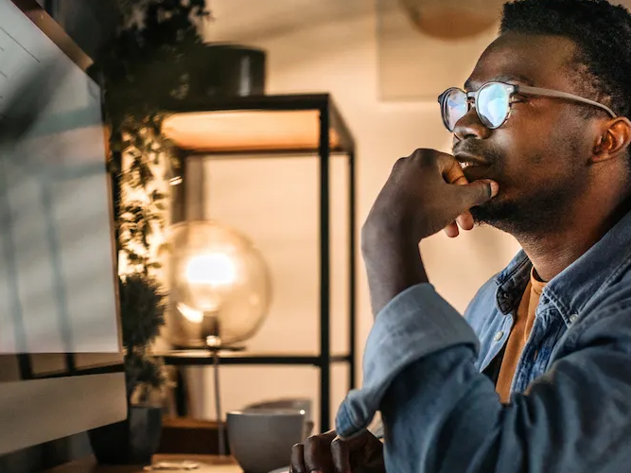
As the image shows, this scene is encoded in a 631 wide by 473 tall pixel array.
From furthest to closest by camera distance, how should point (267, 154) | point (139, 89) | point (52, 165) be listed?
point (267, 154)
point (52, 165)
point (139, 89)

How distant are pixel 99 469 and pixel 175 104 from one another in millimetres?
1224

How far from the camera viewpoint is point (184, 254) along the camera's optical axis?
2.00 metres

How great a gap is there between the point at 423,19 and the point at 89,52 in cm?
114

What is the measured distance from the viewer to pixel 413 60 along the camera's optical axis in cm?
269

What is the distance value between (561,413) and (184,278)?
4.08ft

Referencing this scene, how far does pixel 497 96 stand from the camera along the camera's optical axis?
1.24 metres

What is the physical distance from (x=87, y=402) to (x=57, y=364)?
13 cm

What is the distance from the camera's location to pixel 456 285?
8.70 feet

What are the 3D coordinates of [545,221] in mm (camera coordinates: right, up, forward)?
(284, 17, 1251)

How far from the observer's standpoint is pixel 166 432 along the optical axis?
1774 mm

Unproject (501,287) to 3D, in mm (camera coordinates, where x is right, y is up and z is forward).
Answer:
(265, -73, 1431)

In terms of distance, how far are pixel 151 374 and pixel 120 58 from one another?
2.01 ft

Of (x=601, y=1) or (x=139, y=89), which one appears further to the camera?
(x=601, y=1)

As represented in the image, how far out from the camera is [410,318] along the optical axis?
89 centimetres

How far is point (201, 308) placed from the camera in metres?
1.98

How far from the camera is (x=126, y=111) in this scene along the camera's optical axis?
26 centimetres

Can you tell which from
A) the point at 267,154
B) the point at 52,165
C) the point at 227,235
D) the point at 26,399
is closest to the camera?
the point at 52,165

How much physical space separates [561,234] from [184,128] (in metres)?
1.13

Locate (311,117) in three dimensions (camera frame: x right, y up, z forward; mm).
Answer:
(-10, 243, 2059)

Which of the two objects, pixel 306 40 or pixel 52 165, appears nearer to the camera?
pixel 52 165

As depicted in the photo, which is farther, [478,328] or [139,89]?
[478,328]

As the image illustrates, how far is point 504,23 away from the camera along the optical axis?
133 cm
